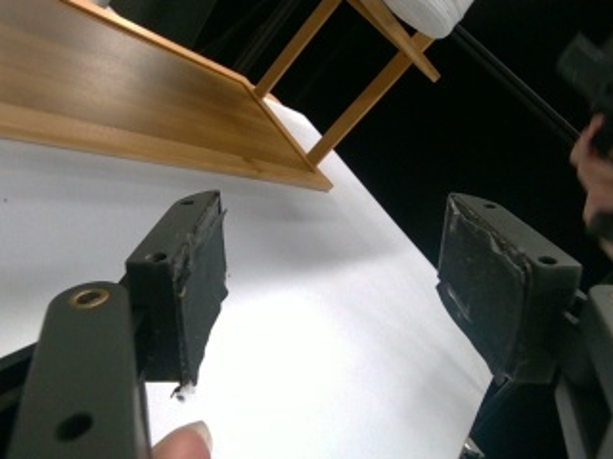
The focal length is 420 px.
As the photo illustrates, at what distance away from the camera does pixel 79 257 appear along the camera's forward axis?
0.20 metres

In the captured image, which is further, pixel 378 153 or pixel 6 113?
pixel 378 153

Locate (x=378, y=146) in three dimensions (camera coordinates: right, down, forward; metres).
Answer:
(0.245, -0.284, 1.415)

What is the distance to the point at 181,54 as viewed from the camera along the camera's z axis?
1.636ft

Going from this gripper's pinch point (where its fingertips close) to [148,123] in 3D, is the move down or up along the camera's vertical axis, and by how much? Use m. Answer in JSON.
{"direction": "up", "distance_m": 0.081}

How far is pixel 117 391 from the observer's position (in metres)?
0.05

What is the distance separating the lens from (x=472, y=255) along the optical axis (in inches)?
3.72

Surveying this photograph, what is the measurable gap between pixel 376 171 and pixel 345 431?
1.23m

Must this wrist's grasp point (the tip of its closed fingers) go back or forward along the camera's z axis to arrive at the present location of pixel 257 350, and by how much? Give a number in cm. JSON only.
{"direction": "forward", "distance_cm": 13.8}

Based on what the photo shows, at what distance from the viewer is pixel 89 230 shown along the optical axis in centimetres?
22.1

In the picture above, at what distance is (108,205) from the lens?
24.4 cm

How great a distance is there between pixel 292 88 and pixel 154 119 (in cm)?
137.3

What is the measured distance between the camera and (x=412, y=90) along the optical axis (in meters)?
1.36

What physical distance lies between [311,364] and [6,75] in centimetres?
26.3

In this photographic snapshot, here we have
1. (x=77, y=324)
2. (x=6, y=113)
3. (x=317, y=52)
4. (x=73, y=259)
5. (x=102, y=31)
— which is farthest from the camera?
(x=317, y=52)

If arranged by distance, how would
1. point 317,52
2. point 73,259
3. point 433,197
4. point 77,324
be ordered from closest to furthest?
point 77,324 → point 73,259 → point 433,197 → point 317,52

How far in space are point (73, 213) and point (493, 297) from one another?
0.700ft

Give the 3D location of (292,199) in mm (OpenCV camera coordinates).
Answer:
(-15, -31, 441)

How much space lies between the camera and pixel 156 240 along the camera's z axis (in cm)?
8.1

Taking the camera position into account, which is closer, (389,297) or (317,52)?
(389,297)

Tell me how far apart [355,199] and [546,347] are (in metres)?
0.53

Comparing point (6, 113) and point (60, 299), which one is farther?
point (6, 113)

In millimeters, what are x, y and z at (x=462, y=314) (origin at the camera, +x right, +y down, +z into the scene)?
(38, 21, 101)

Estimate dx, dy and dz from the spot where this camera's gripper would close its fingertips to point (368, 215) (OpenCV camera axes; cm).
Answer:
(8.5, -1.6, 49.3)

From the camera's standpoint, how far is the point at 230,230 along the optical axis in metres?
0.32

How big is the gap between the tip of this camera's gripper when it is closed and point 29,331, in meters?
0.14

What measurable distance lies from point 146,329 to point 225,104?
1.483 feet
